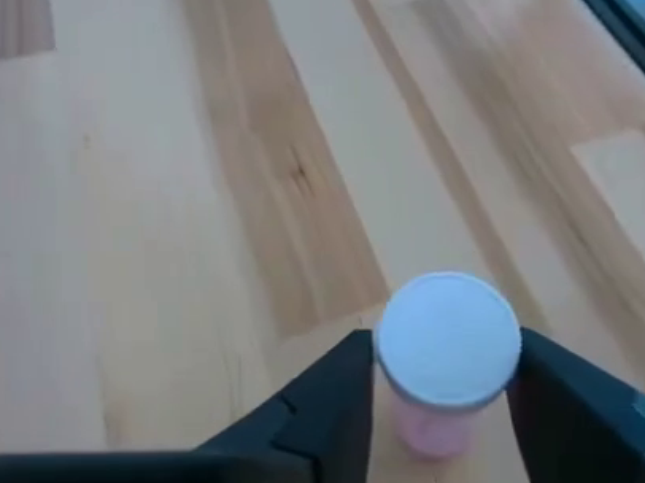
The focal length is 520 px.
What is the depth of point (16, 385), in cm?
14.9
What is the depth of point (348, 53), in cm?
22.1
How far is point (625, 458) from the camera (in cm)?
6.0
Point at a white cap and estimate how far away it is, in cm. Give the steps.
Position in the image: (445, 340)
Edges: (384, 315), (514, 367)
Apparent size = √((514 − 384)² + (367 − 315)²) = 140 px
Actual size ≈ 2.6 cm
Distance from the camera = focal length × actual size ÷ apparent size = 520 × 2.6 ÷ 140 = 9.7 cm
